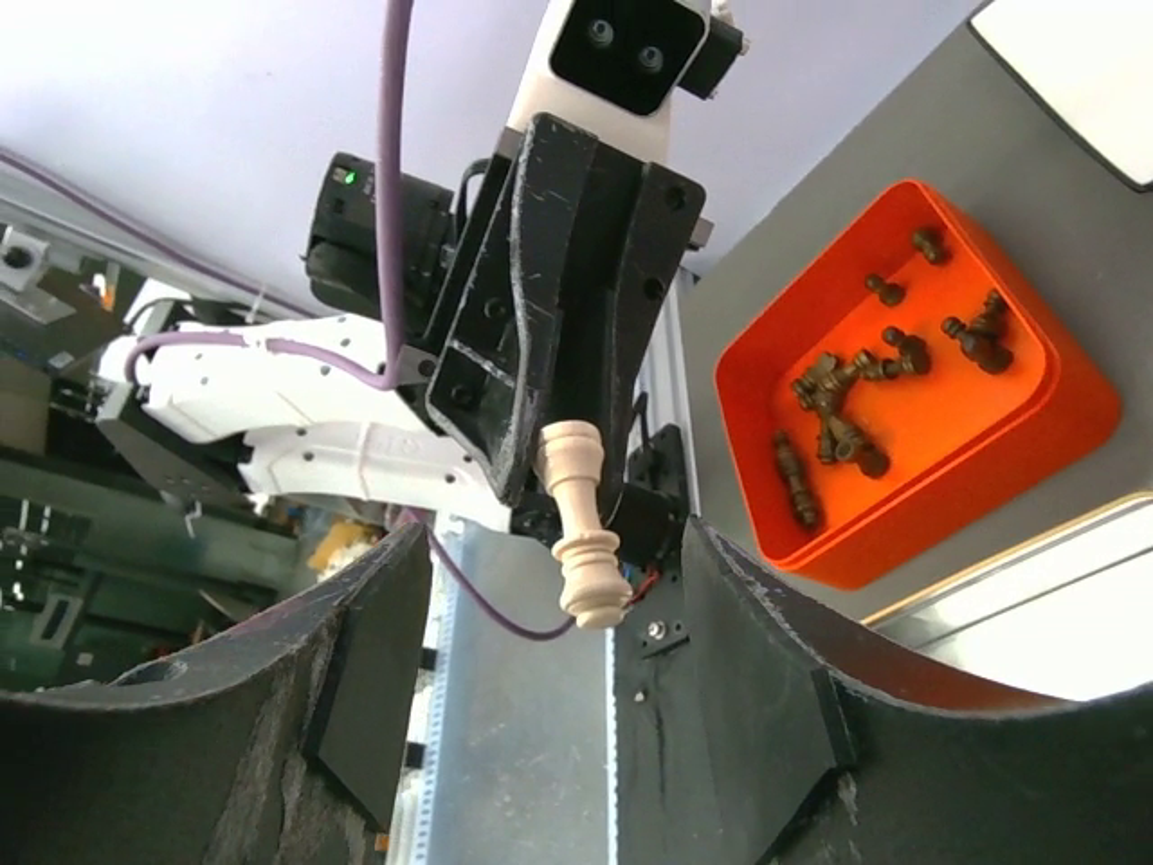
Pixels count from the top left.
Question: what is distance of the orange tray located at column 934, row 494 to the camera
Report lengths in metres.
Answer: 0.349 metres.

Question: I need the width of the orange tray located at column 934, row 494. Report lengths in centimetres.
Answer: I'd estimate 19.6 centimetres.

